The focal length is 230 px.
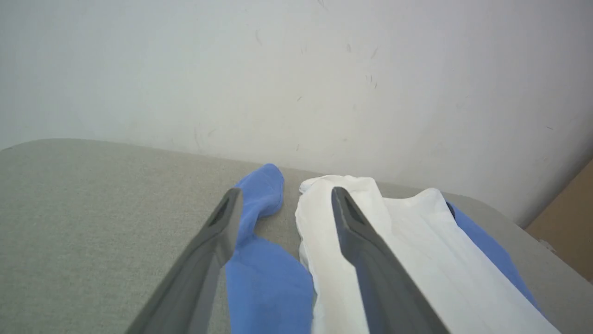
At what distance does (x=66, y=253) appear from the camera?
0.701 feet

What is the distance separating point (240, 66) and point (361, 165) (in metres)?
0.431

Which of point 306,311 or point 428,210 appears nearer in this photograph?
point 306,311

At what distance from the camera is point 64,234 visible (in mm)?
232

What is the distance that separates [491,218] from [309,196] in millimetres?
454

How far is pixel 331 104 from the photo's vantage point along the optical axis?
1.892 feet

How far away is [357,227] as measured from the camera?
0.079 metres

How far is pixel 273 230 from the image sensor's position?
0.296m

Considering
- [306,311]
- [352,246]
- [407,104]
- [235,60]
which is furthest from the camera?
[407,104]

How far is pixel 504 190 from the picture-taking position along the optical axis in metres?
0.817

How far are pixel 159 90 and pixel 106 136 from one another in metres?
0.190

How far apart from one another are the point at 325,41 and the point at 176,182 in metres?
0.416

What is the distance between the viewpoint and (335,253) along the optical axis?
0.905ft

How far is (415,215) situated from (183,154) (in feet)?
1.442

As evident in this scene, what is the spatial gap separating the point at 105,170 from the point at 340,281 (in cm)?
37.1

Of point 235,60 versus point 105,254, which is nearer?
point 105,254

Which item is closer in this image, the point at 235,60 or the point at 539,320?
the point at 539,320

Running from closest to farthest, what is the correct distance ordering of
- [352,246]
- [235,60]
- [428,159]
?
[352,246] → [235,60] → [428,159]

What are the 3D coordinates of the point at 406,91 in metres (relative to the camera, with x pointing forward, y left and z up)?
(0.579, -0.288, 0.179)

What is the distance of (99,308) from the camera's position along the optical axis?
0.182 meters

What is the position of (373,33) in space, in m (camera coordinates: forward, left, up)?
(0.500, -0.178, 0.286)

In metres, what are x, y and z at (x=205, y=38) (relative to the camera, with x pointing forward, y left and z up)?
(0.473, 0.185, 0.258)

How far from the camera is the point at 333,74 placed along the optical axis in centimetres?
53.9
